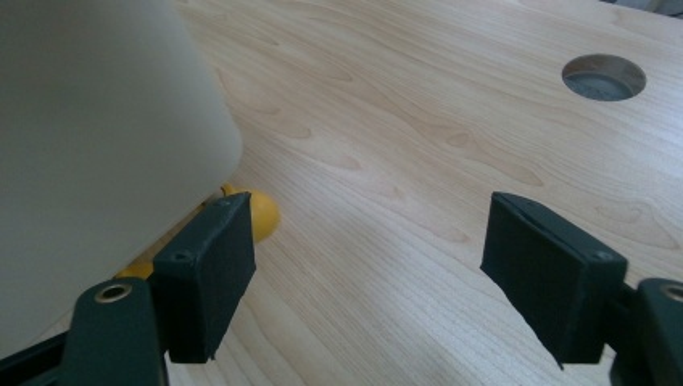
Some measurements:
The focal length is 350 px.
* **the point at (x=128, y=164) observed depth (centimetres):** 12.5
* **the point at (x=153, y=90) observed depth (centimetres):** 11.8
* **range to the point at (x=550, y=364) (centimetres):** 15.8
